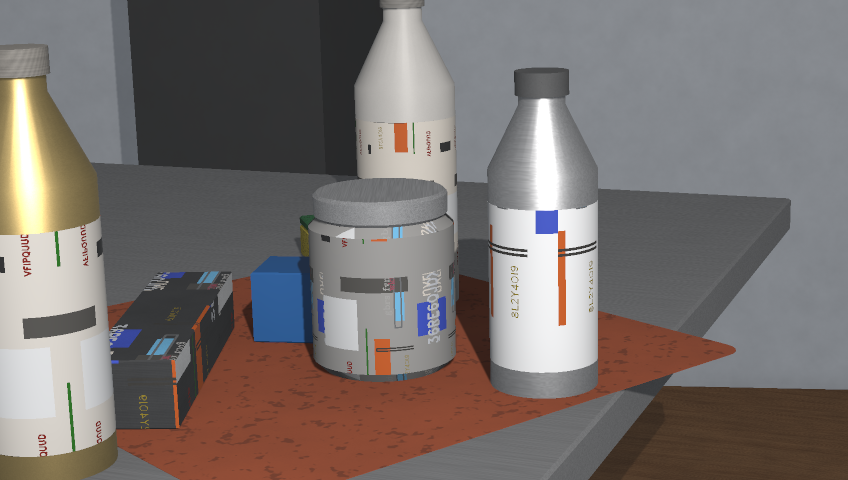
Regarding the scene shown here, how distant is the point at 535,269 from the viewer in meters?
0.816

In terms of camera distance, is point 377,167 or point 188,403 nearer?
point 188,403

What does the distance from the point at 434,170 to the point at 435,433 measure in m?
0.262

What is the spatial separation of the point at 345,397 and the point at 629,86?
2372 millimetres

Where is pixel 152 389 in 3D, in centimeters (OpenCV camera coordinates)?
(-14.3, 7.9, 79.4)

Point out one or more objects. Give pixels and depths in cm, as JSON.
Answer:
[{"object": "bottle", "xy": [543, 246], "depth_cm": 81.2}, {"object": "box", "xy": [169, 347], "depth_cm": 81.2}]

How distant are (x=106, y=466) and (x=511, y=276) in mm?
238

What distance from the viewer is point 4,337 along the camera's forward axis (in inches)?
27.96

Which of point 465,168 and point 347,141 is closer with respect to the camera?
point 347,141

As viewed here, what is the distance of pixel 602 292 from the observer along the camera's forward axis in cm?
105.0

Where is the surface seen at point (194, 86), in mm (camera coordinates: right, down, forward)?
(-336, -225, 2204)

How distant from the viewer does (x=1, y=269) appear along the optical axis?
70.2cm

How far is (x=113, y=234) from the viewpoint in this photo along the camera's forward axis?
1275 mm

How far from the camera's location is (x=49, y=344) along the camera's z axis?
2.337 feet

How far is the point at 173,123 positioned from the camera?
87.87 inches

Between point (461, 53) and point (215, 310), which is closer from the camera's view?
point (215, 310)

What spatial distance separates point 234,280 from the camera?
110.9 centimetres

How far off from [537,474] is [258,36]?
1506mm
